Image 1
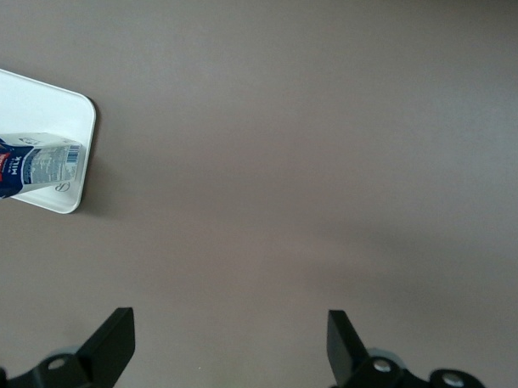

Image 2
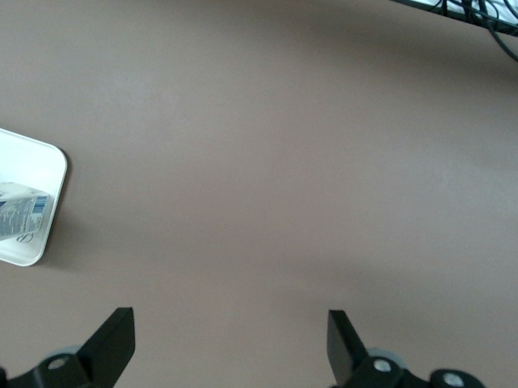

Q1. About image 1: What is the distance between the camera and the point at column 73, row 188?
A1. 23.2 inches

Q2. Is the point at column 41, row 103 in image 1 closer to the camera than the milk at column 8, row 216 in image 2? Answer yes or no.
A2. no

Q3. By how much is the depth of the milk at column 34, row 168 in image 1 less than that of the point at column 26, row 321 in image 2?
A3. 3.8 inches

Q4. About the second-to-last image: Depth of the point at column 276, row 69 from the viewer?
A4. 20.8 inches

